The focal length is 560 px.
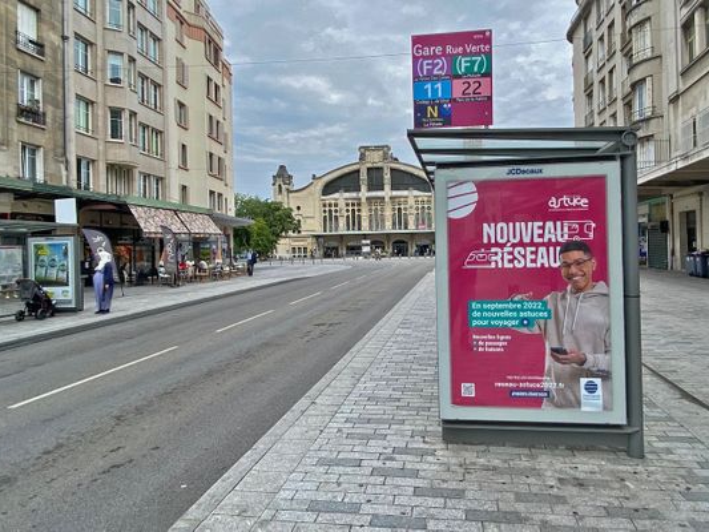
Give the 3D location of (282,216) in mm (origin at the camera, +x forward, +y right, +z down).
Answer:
(76147, -9842, -6818)

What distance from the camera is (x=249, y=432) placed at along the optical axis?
530 centimetres

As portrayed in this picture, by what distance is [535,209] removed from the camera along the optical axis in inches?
169

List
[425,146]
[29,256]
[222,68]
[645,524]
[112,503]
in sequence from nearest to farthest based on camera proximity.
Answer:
[645,524] → [112,503] → [425,146] → [29,256] → [222,68]

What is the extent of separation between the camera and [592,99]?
4268 centimetres

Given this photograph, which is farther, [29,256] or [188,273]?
[188,273]

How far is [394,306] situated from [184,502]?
1276 centimetres

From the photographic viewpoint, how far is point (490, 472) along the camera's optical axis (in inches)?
159

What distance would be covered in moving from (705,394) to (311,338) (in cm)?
675

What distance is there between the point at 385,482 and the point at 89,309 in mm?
15416

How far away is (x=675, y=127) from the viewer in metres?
28.2

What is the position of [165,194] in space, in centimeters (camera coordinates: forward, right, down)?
(3392, -1156, -435)

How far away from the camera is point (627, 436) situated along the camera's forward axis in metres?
4.29

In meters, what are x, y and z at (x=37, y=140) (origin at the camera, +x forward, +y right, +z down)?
(22.88, -13.12, -5.21)

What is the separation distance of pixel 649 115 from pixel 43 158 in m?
29.9

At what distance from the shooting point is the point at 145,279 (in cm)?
3014

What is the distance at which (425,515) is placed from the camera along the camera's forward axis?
3.42 meters

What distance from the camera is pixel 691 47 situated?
26020 millimetres

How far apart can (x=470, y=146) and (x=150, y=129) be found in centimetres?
3163

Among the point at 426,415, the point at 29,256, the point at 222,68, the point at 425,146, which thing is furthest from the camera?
the point at 222,68

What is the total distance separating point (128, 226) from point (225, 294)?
1154cm

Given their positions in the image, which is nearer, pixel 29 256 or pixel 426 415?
pixel 426 415

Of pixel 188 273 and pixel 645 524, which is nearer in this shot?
pixel 645 524
